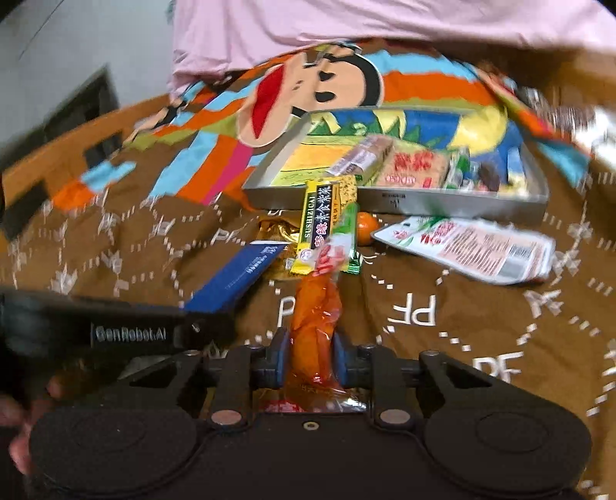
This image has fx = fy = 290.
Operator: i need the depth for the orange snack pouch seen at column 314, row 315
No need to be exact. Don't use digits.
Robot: Fourteen centimetres
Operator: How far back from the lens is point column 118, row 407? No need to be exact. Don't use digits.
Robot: Five centimetres
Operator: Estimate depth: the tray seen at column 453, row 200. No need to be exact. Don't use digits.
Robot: Twenty-five centimetres
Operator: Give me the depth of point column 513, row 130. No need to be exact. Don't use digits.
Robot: Thirty-one centimetres
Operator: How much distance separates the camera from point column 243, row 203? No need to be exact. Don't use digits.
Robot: Thirty-six centimetres
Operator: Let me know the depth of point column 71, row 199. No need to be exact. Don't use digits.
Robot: Thirty-eight centimetres
